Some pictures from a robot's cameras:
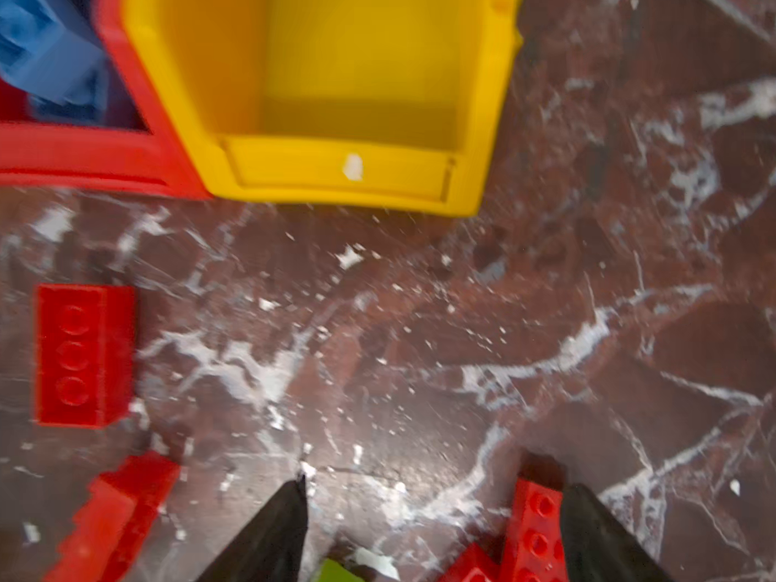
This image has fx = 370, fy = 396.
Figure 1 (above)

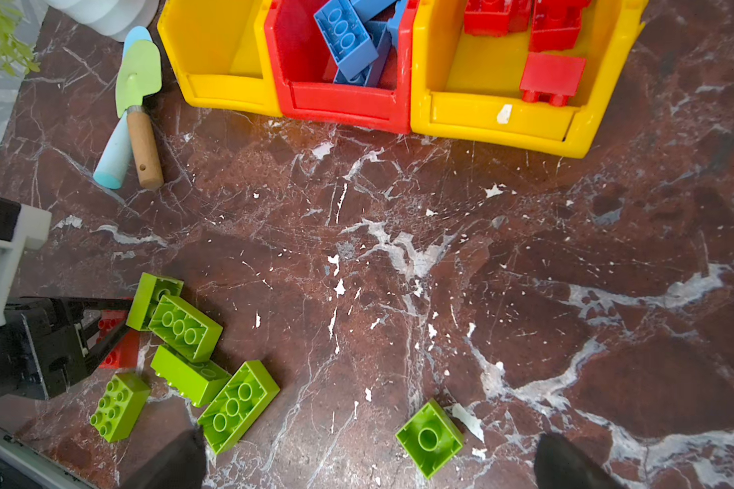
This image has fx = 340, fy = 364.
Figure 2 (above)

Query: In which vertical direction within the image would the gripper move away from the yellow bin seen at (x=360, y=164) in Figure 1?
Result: down
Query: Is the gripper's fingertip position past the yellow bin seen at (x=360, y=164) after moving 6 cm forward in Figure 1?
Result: no
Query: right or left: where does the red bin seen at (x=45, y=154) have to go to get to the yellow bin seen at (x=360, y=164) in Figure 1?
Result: right
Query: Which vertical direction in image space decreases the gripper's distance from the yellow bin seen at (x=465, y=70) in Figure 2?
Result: up
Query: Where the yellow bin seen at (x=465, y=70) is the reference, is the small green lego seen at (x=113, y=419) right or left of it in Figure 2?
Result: left
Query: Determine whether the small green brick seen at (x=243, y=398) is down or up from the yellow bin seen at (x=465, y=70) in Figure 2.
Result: down
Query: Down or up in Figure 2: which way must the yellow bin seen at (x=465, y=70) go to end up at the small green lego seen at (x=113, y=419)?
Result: down
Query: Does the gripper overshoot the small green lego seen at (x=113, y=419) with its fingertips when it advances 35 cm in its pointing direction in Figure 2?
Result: yes
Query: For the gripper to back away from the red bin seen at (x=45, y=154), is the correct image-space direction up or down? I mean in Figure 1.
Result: down
